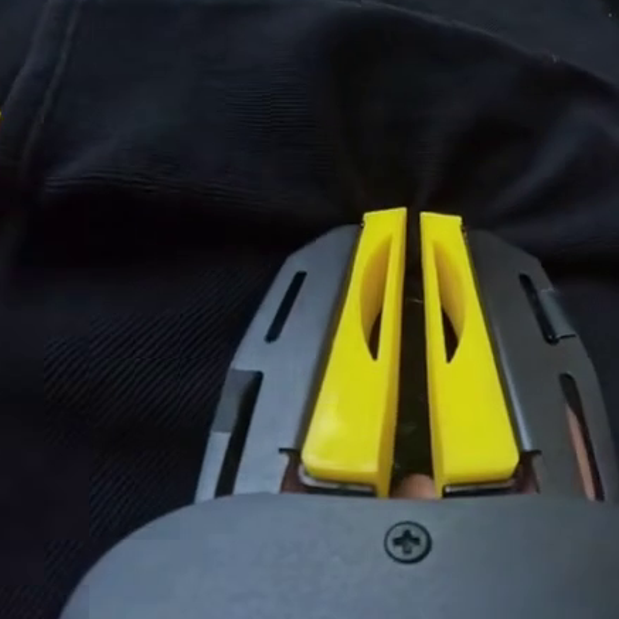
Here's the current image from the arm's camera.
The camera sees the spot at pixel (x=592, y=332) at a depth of 0.15 meters.
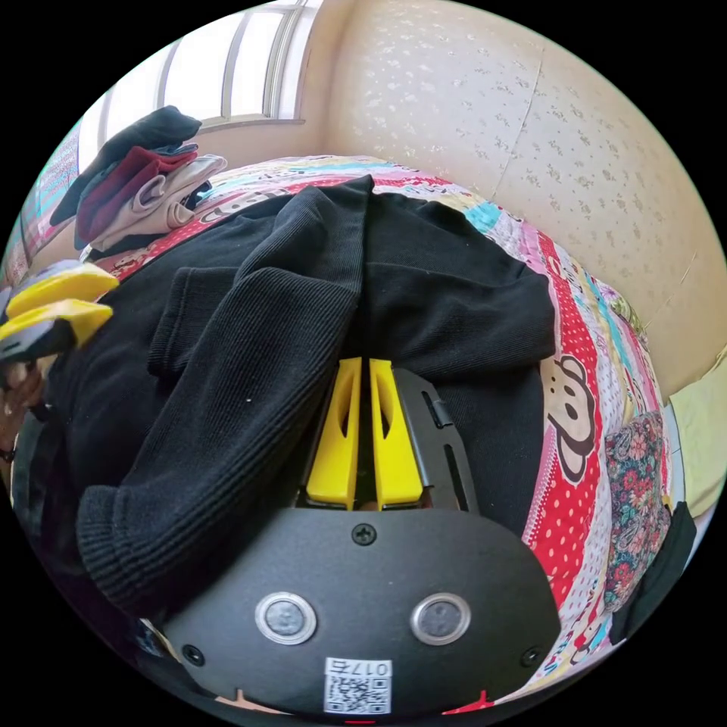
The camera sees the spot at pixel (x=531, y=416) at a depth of 0.17 meters.
